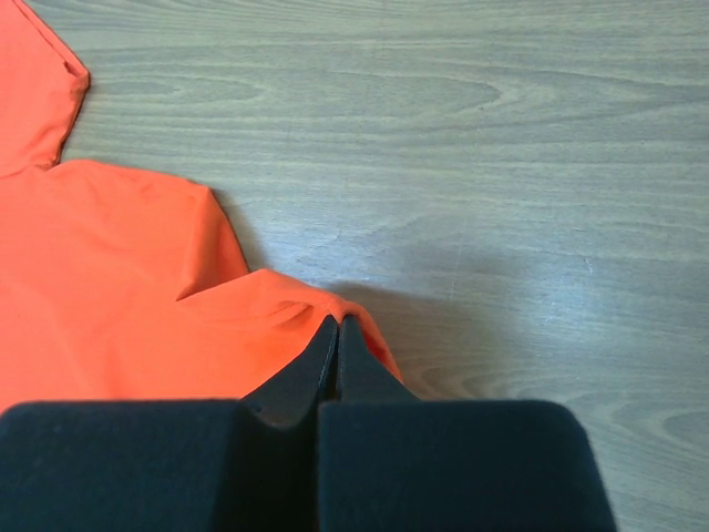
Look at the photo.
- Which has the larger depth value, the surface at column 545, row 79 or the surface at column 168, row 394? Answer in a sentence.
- Ranking the surface at column 545, row 79 and the surface at column 168, row 394 by depth, the farther comes out as the surface at column 168, row 394.
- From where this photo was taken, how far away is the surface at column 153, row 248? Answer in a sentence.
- The distance between the lens and the surface at column 153, row 248 is 28.8 centimeters.
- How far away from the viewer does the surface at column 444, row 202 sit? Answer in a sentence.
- Seen from the camera, the surface at column 444, row 202 lies at a depth of 24.6 centimeters.
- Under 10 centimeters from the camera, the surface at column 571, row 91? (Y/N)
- N
